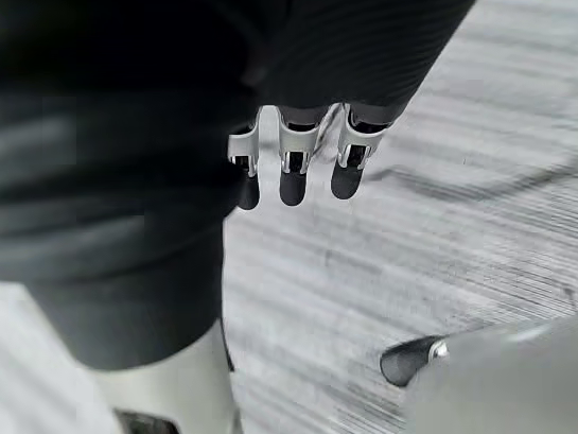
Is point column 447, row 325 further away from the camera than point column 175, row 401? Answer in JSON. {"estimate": true}
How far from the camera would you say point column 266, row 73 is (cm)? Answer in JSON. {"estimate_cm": 6.6}
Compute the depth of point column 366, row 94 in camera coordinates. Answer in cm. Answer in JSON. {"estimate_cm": 8.5}
